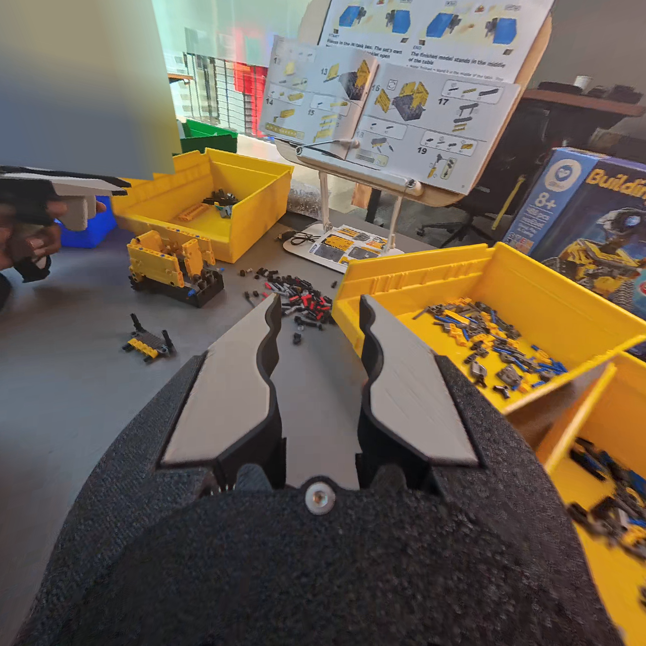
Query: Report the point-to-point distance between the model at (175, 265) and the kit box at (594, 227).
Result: 604mm.
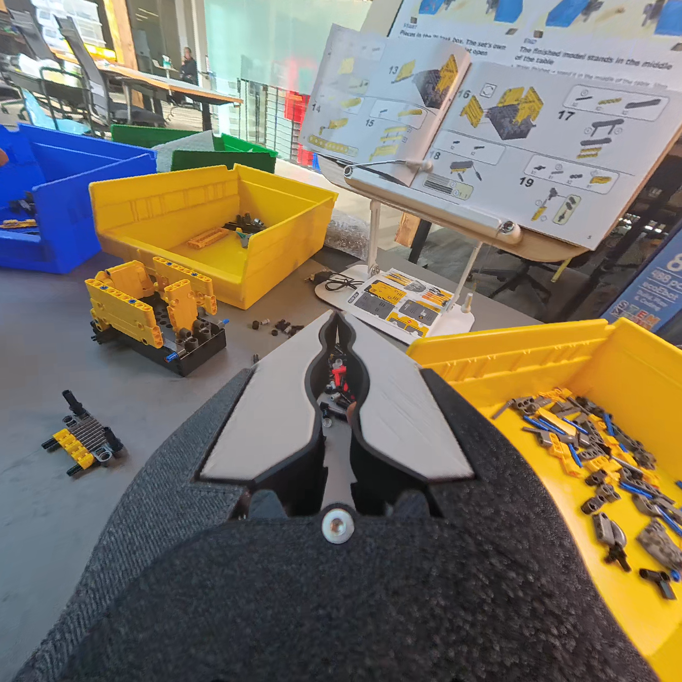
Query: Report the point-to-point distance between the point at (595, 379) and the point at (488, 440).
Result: 373mm.
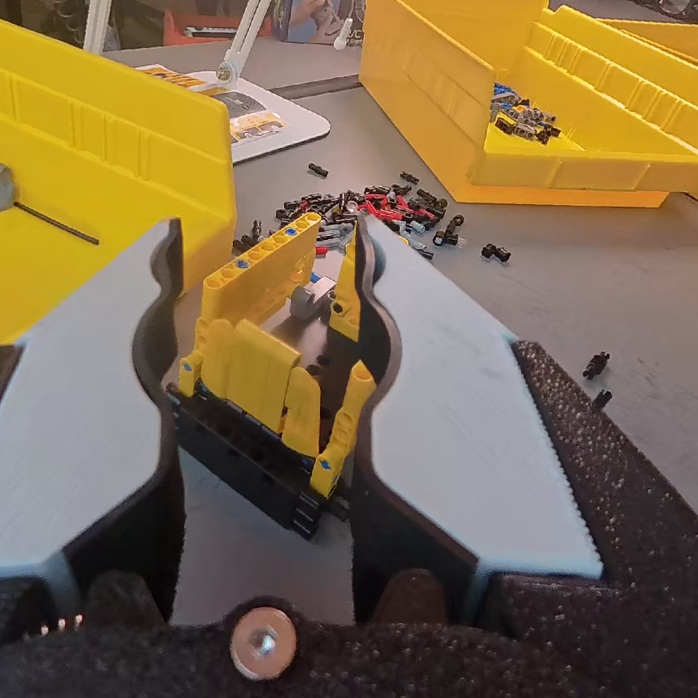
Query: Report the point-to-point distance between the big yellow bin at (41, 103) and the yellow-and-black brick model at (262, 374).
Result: 217mm.
